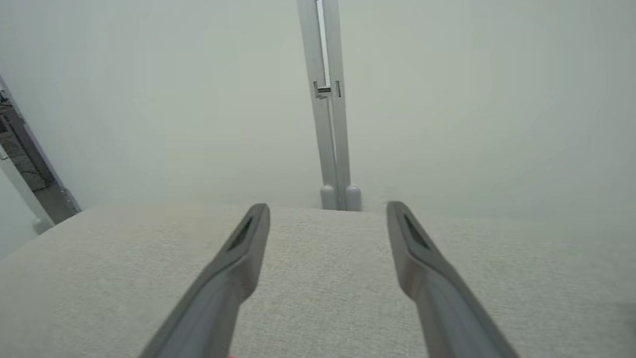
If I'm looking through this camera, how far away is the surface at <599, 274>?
28.7 cm.
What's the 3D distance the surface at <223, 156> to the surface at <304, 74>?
33.1 cm.
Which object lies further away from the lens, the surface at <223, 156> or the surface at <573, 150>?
The surface at <223, 156>.
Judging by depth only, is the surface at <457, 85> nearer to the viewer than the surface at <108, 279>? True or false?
False.
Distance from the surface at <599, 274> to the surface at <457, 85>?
41.2 cm.
